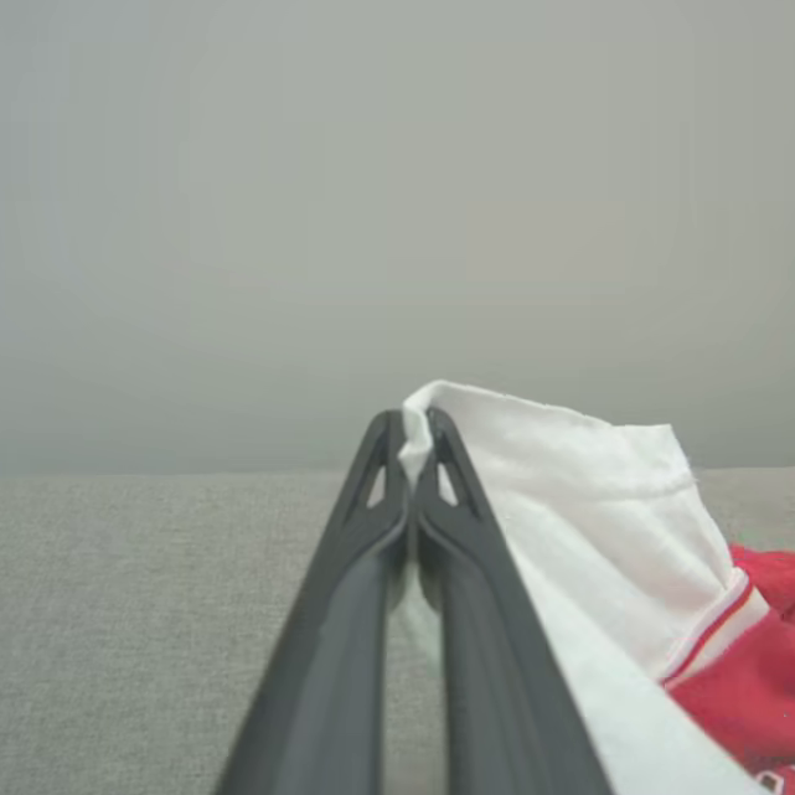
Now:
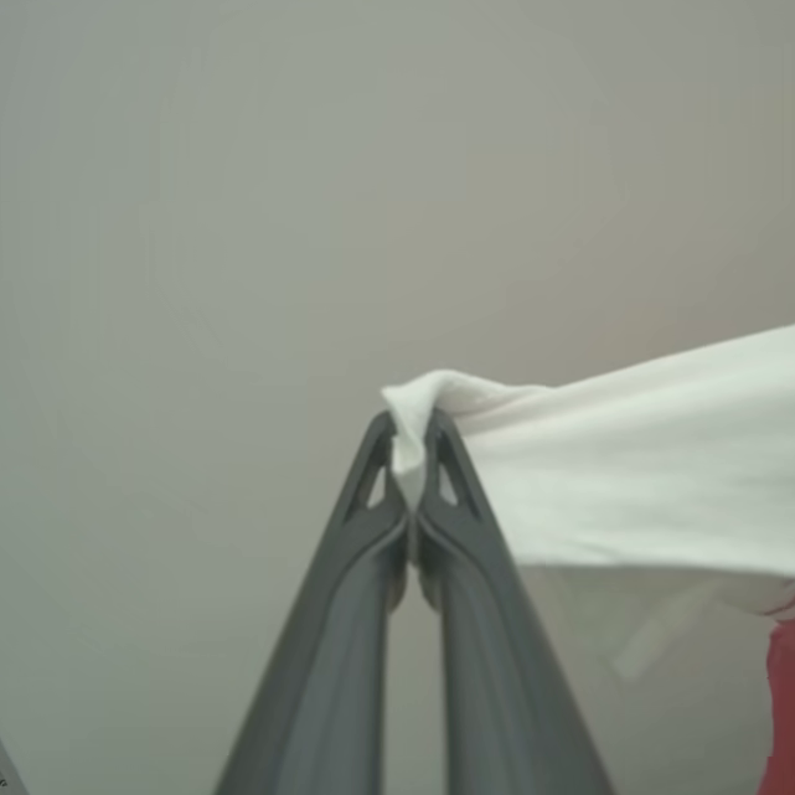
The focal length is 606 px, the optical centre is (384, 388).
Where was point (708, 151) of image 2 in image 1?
out of view
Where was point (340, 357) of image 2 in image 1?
out of view
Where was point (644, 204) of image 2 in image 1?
out of view
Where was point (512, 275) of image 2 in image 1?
out of view
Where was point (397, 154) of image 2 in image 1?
out of view
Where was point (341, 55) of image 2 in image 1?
out of view
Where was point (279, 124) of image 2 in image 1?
out of view
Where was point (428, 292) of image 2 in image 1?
out of view
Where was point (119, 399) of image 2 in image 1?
out of view
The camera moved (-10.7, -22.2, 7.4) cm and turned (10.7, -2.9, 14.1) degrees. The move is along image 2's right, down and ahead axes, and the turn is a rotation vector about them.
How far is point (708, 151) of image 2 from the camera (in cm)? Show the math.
Match in image 1: out of view, so can't triangulate
Depth by eye: about 37.2 cm
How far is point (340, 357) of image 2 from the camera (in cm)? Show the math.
Match in image 1: out of view, so can't triangulate
Depth by eye: about 38.4 cm
